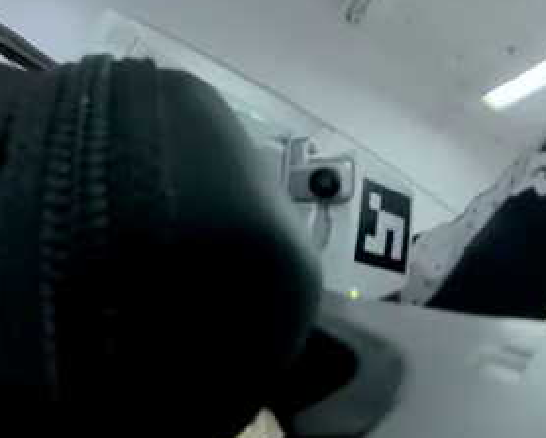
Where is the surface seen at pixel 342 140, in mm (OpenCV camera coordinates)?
(862, -902, 3634)

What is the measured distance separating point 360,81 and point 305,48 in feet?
2.564

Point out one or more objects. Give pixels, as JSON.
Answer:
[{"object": "case", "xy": [112, 281]}]

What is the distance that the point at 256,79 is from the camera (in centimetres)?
336.2

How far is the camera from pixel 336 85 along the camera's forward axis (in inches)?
136.37

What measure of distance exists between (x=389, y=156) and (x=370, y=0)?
178.0 cm

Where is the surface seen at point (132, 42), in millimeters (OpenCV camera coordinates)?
(-2382, -3170, 4243)

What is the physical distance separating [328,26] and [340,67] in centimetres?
56.5

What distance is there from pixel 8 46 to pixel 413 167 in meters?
3.970

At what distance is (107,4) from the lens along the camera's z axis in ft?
9.670

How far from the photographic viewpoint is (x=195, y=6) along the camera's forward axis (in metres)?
3.115

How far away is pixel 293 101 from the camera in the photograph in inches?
135.59

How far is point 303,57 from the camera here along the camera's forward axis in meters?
3.379

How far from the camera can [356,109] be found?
3517 mm

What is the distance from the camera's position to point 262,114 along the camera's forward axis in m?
5.385
